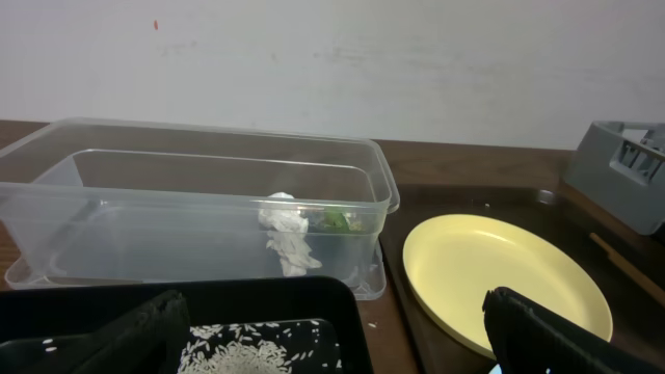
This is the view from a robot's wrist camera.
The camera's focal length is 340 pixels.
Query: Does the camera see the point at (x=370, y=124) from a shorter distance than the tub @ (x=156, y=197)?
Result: No
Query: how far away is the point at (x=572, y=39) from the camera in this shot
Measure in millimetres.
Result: 566 mm
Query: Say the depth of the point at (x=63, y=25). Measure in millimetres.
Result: 484 mm
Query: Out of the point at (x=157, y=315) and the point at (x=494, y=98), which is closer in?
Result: The point at (x=157, y=315)
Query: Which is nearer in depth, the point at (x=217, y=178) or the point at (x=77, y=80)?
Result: The point at (x=217, y=178)
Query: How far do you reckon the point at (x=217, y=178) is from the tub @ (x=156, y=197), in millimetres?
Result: 141 mm
